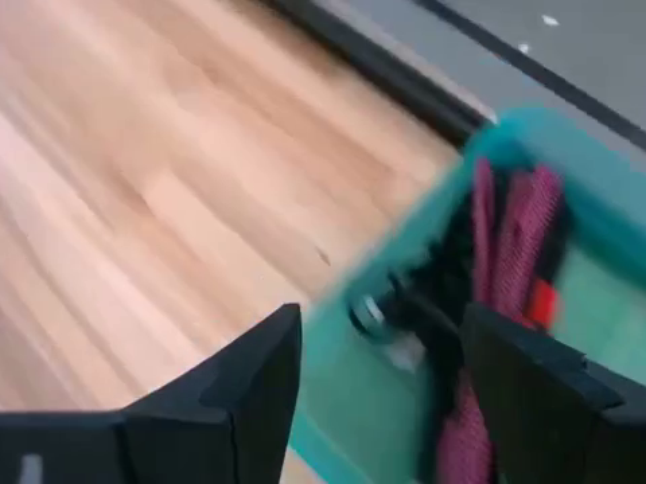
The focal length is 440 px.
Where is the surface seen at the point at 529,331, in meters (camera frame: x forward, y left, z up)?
(0.086, -0.042, -0.018)

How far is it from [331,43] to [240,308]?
19.8 cm

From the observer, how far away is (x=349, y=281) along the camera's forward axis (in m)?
0.247

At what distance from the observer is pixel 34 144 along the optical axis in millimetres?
285

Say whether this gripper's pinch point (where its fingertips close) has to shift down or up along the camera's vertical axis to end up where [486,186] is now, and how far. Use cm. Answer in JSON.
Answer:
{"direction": "up", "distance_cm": 4.7}

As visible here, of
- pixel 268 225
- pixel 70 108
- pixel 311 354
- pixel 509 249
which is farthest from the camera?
pixel 70 108

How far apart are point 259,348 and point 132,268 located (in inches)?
7.71

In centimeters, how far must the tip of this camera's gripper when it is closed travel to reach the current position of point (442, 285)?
10.5

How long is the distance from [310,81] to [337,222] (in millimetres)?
112

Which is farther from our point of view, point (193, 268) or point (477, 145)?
point (193, 268)

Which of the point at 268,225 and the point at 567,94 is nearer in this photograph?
the point at 268,225

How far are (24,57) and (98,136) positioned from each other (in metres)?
0.093

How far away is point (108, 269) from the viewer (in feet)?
0.821

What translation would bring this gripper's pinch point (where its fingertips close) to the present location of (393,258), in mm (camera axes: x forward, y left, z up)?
(142, -24, 9)

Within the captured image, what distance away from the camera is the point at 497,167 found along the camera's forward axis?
0.223m

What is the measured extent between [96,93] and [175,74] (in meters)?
0.053

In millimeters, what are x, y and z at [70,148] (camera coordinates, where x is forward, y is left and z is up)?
(283, 159, 59)

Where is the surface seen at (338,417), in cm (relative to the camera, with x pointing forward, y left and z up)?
(21.8, -0.8, -8.8)

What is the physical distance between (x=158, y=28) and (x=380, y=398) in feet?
0.983

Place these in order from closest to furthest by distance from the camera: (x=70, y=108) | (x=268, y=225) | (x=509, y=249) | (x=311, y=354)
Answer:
(x=509, y=249) < (x=311, y=354) < (x=268, y=225) < (x=70, y=108)

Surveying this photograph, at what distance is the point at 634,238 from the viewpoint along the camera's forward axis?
0.711 ft

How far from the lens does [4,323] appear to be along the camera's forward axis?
0.238 meters

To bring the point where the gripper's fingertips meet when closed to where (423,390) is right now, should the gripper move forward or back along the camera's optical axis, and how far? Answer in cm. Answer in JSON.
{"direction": "forward", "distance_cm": 11.4}

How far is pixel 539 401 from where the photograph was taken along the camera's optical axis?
70mm

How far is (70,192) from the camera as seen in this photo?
0.887 ft

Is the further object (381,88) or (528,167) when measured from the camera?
(381,88)

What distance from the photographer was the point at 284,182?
0.274m
